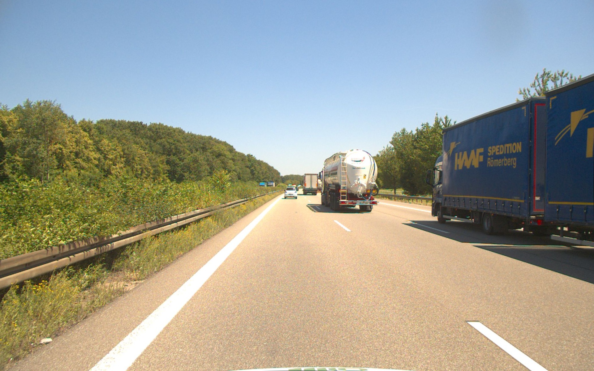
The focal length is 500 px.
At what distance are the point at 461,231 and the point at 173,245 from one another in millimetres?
10924

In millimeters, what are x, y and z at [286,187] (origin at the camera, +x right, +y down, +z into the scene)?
(-1947, 575, 64292)

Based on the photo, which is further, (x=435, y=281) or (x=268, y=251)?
(x=268, y=251)

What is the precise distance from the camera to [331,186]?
3631 centimetres

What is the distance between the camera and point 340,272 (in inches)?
356

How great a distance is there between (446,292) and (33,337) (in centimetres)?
529

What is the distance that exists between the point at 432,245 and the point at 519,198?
3.41 m

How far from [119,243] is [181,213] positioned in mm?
5024

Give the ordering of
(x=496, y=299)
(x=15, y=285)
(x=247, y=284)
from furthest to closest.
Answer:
(x=247, y=284), (x=496, y=299), (x=15, y=285)

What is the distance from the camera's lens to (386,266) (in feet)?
31.8

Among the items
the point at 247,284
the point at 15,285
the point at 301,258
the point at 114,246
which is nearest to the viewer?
the point at 15,285

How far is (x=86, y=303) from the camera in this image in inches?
241

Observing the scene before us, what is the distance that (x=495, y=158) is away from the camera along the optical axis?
53.4 feet

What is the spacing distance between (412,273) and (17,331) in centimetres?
642

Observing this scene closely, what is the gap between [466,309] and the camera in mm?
6324

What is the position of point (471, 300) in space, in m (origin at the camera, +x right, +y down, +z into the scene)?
(2.32, 1.55, 6.85)

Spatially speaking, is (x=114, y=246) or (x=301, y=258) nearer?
(x=114, y=246)

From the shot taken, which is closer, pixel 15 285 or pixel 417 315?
pixel 15 285

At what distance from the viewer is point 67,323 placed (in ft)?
18.1

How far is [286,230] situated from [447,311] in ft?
38.5

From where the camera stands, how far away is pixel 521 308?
21.1ft

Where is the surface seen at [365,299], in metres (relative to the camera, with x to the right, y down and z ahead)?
(0.87, 1.52, 6.83)

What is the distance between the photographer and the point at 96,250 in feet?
24.9
